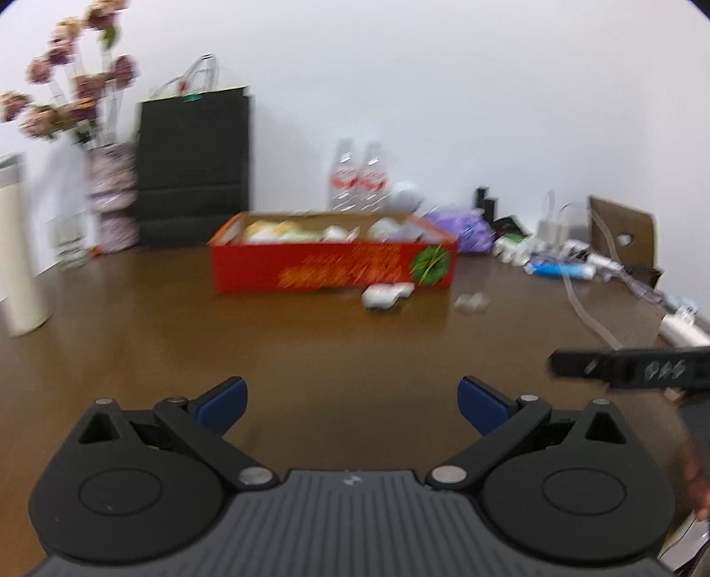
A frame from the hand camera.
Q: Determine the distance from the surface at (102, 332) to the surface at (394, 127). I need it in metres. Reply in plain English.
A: The surface at (102, 332) and the surface at (394, 127) are 0.717 m apart.
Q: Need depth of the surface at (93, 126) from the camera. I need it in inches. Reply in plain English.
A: The z-distance from the camera to the surface at (93, 126) is 18.1 in.
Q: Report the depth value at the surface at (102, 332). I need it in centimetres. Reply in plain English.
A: The distance between the lens and the surface at (102, 332) is 29.7 cm.
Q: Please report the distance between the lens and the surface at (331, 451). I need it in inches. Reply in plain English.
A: The surface at (331, 451) is at a depth of 7.7 in.
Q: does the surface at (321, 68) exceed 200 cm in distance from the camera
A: No.
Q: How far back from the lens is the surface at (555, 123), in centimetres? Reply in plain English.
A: In this image, the depth of the surface at (555, 123) is roughly 75.5 cm.
